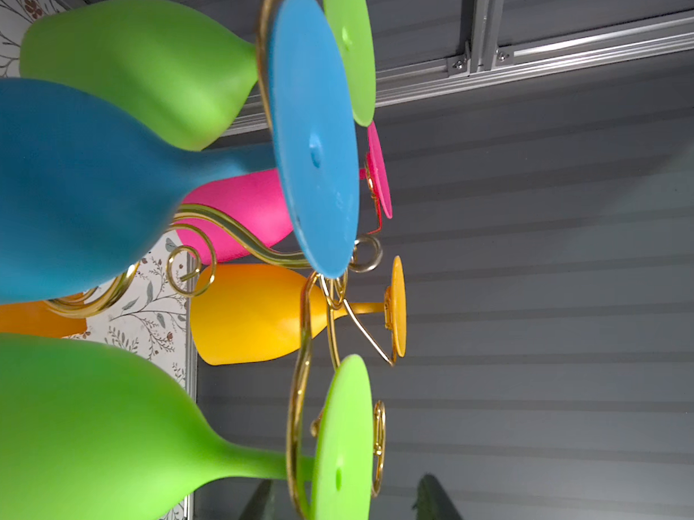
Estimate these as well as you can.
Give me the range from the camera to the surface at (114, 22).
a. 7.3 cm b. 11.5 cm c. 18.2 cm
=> c. 18.2 cm
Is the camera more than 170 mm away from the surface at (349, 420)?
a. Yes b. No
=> b. No
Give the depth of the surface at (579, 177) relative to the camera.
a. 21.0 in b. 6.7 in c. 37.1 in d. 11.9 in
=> a. 21.0 in
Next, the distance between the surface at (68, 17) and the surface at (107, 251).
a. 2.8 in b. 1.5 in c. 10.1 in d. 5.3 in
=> d. 5.3 in
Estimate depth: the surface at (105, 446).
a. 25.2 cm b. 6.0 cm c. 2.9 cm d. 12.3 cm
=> d. 12.3 cm
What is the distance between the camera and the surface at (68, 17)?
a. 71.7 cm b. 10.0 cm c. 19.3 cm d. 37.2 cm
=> c. 19.3 cm
